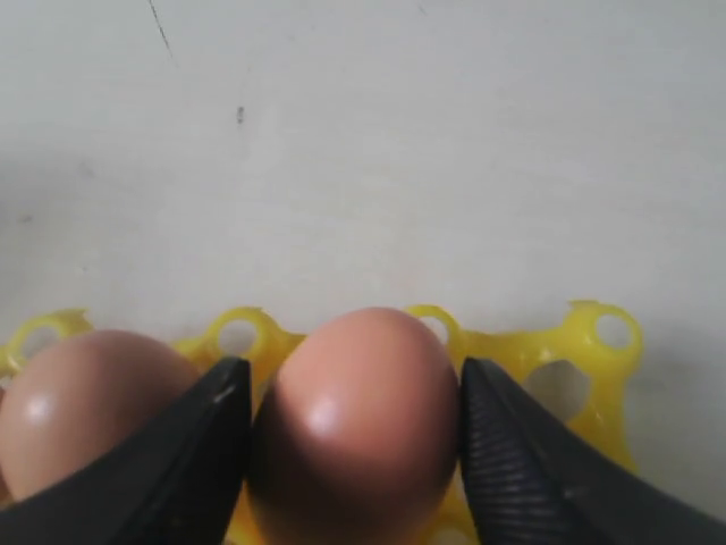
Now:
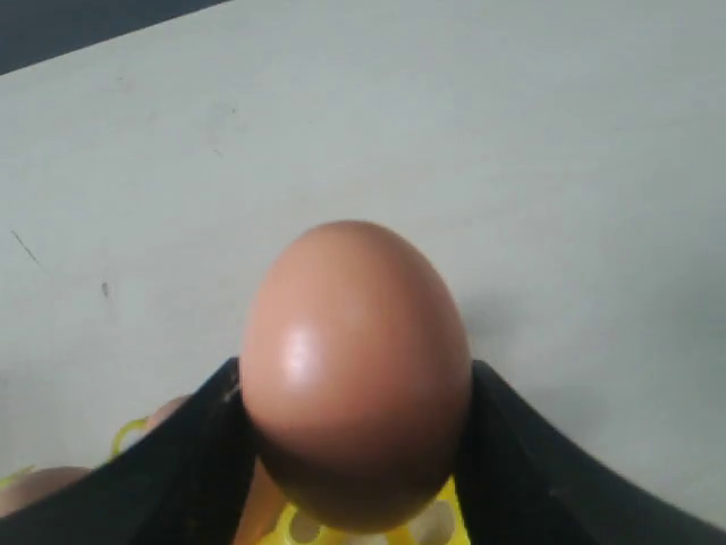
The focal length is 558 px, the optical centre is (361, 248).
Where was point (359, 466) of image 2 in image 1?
moved
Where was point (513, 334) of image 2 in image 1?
[721, 376]
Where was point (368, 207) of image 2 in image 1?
[580, 147]
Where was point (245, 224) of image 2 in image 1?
[421, 106]
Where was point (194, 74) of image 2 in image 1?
out of view
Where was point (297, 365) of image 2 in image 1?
moved
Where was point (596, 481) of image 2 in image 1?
on the gripper
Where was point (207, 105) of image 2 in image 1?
out of view
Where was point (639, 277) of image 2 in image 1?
out of view
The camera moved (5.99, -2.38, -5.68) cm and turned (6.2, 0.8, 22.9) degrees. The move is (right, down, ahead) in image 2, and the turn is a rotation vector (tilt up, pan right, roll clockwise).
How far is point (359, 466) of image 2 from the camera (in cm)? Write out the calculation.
In image 1: it moved, so can't triangulate
Estimated depth ≈ 8.8 cm
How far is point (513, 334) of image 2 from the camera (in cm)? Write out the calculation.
In image 1: (721, 376)
Lens distortion: small
With the camera's turn undone = (721, 376) rotated by (-6.2, -0.8, -22.9) degrees = (749, 286)
Shift in x = 749 - 513 = 236 px
Pixels from centre = 749 - 361 = 388 px
Depth = (focal length × move right - pixels from centre × move ahead) / shift = (558 × 5.99 - 388 × (-5.68)) / 236 = (3342.42 - (-2203.84)) / 236 = 5546.26 / 236 = 23.5 cm
